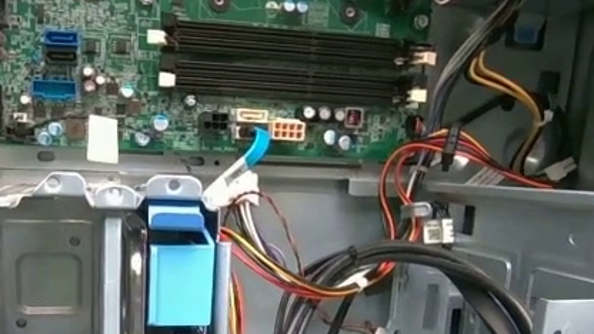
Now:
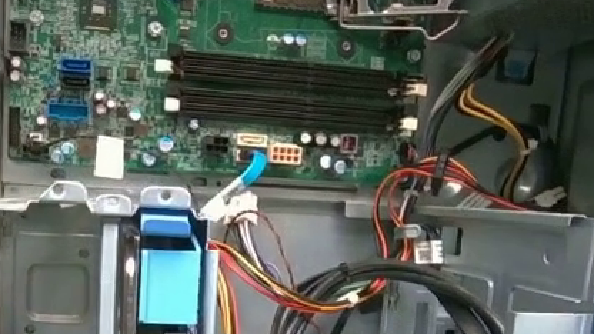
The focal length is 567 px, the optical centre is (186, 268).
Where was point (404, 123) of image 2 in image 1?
[412, 94]
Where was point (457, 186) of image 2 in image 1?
[464, 159]
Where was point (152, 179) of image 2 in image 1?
[146, 160]
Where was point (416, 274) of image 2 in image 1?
[430, 257]
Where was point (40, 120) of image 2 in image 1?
[24, 99]
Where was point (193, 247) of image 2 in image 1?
[205, 241]
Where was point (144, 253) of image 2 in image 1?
[153, 249]
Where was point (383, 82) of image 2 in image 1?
[389, 50]
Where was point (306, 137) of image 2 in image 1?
[309, 112]
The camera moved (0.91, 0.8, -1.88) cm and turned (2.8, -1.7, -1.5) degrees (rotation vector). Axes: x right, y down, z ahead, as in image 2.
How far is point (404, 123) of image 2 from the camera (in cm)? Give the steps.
Match in image 1: (412, 94)
Lens distortion: small
Corrected for the turn = (412, 94) rotated by (-2.8, 1.7, 1.5) degrees = (433, 128)
Parallax in x = 433 − 404 = 29 px
Pixels from centre = 433 − 186 = 247 px
Depth = (focal length × move right − pixels from centre × move ahead) / parallax = (567 × 0.91 − 247 × (-1.88)) / 29 = (515.97 − (-464.36)) / 29 = 980.33 / 29 = 33.8 cm
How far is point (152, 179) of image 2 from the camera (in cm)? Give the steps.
Match in image 1: (146, 160)
Lens distortion: small
Corrected for the turn = (146, 160) rotated by (-2.8, 1.7, 1.5) degrees = (166, 188)
Parallax in x = 166 − 152 = 14 px
Pixels from centre = 166 − 186 = -20 px
Depth = (focal length × move right − pixels from centre × move ahead) / parallax = (567 × 0.91 − (-20) × (-1.88)) / 14 = (515.97 − 37.6) / 14 = 478.37 / 14 = 34.2 cm
